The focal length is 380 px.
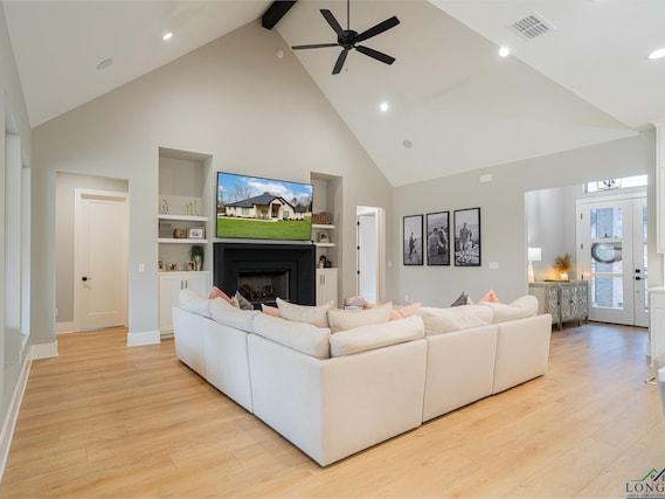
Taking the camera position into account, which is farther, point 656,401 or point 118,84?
point 118,84

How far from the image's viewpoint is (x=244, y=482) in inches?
82.3

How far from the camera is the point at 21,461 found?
2.29 m

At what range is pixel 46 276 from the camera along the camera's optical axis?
187 inches

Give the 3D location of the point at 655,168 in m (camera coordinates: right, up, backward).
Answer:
(4.08, 1.02, -4.82)

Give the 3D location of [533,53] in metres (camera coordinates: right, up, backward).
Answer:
(1.99, 1.94, -3.76)

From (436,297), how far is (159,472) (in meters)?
6.37

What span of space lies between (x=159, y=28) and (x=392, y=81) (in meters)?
3.59

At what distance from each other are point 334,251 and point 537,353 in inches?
184

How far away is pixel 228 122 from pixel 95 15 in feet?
10.0

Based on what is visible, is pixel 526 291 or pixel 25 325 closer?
pixel 25 325

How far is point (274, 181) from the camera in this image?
6.67 meters

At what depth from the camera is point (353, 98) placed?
7.18 m

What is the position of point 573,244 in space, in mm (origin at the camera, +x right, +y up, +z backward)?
(4848, 93, -7660)

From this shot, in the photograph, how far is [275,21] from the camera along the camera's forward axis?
21.4 feet

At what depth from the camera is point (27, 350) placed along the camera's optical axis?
14.0 ft

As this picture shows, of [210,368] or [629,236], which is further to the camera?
[629,236]

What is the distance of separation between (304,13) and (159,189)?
3.74m

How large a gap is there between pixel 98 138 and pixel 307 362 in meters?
4.70

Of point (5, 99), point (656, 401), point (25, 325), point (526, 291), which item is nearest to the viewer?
point (5, 99)

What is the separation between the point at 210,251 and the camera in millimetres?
6164

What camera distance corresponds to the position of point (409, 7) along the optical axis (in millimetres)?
5099

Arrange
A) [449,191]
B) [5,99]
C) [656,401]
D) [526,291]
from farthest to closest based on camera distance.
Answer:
[449,191] → [526,291] → [656,401] → [5,99]
